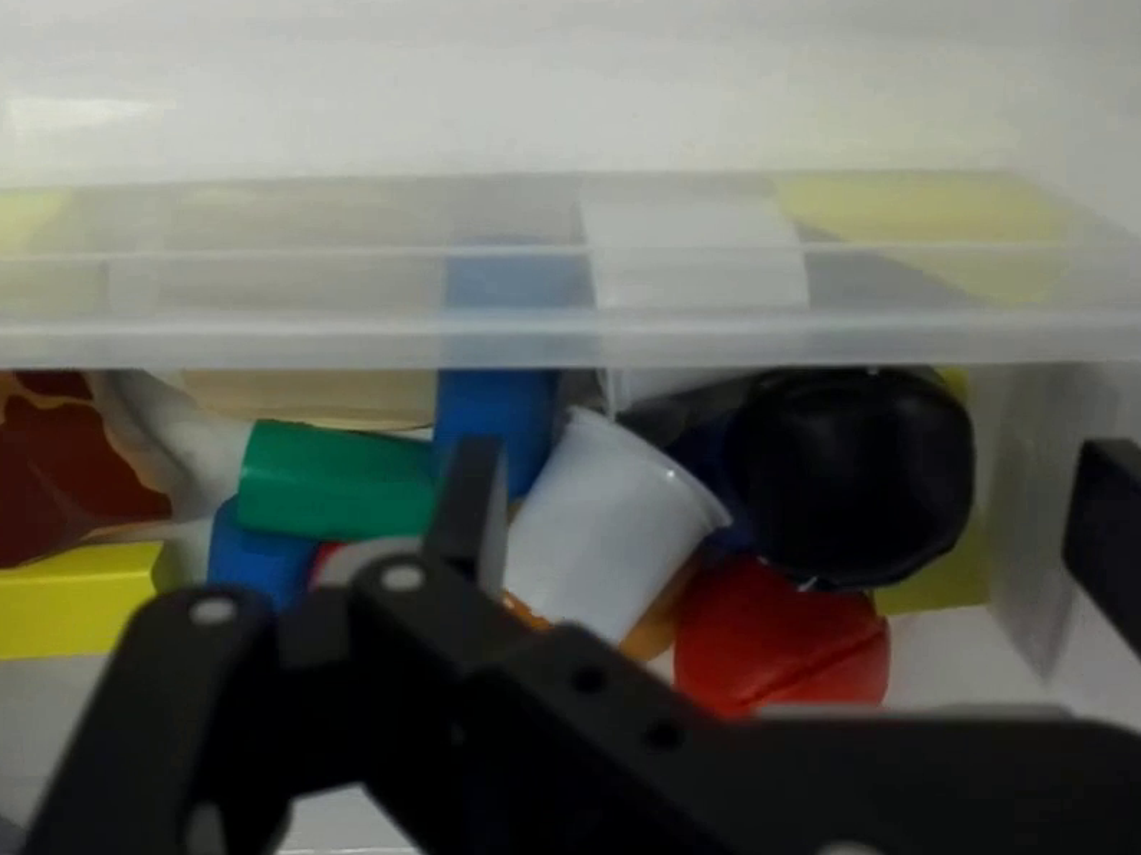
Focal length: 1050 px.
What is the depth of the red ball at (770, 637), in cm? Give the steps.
True span: about 5.7 cm
Endpoints: (673, 637), (888, 637)
Apparent span = 888 - 673 = 215 px
Depth = focal length * true span / apparent span = 1050 * 5.7 / 215 = 27.8 cm
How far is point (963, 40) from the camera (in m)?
0.229
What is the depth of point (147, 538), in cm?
27.7
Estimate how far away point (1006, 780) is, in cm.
8.8
